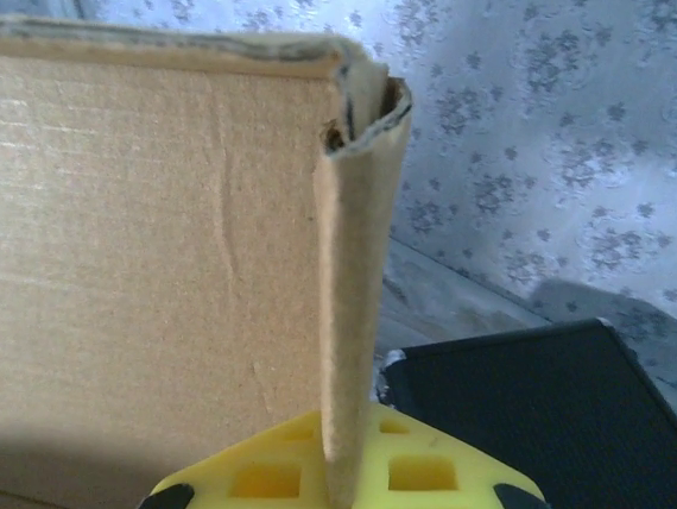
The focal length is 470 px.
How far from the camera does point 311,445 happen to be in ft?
0.246

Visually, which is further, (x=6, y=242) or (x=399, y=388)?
(x=399, y=388)

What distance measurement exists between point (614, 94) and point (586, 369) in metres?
0.208

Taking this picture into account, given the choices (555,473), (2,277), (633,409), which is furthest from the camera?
(633,409)

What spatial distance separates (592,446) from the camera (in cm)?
31.5

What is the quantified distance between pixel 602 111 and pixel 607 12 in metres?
0.069

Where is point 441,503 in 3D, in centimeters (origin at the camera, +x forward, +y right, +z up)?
(5.9, 1.3, -3.2)

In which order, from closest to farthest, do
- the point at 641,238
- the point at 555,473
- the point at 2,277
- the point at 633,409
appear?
the point at 2,277
the point at 555,473
the point at 633,409
the point at 641,238

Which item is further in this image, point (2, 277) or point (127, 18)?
point (127, 18)

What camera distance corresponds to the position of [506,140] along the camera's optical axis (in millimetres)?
407

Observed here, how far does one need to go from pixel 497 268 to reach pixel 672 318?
6.27 inches

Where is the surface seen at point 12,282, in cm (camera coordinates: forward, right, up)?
(9.3, -6.6, -0.6)

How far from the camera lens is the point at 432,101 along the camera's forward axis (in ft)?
1.392

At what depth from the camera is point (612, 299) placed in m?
0.435

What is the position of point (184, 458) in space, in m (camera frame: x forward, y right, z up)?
(0.110, -0.037, -0.049)

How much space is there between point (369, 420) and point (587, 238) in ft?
1.311

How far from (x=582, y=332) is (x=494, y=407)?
11.3 centimetres

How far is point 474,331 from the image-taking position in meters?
0.454

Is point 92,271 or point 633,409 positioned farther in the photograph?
point 633,409

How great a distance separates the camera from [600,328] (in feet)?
1.261

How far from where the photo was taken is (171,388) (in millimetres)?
99

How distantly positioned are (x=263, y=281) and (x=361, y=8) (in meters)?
0.401

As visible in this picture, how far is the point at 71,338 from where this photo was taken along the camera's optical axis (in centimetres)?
9.8
